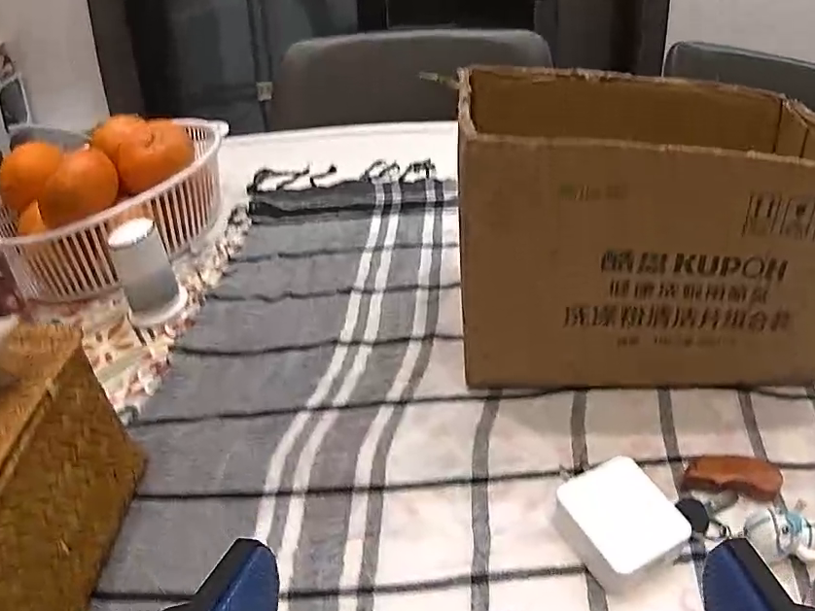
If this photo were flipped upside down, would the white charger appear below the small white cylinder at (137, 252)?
No.

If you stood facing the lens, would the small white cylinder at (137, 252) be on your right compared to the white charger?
Yes.

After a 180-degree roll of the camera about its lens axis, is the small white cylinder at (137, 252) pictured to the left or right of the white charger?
Right.

